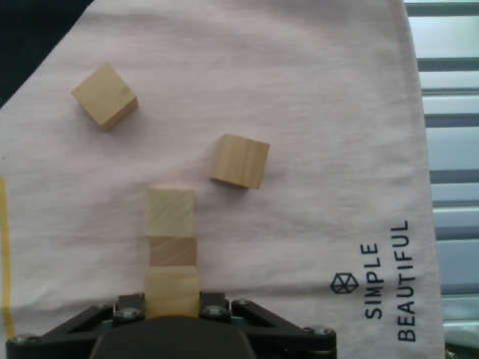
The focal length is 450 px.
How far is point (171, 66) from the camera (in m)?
0.31
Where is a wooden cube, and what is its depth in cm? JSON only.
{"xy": [169, 202], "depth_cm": 28.1}
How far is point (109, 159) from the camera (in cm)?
30.9
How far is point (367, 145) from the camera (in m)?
0.31
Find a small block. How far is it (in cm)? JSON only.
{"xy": [173, 249], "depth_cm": 28.0}
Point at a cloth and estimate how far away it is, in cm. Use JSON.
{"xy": [288, 74], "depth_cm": 31.4}
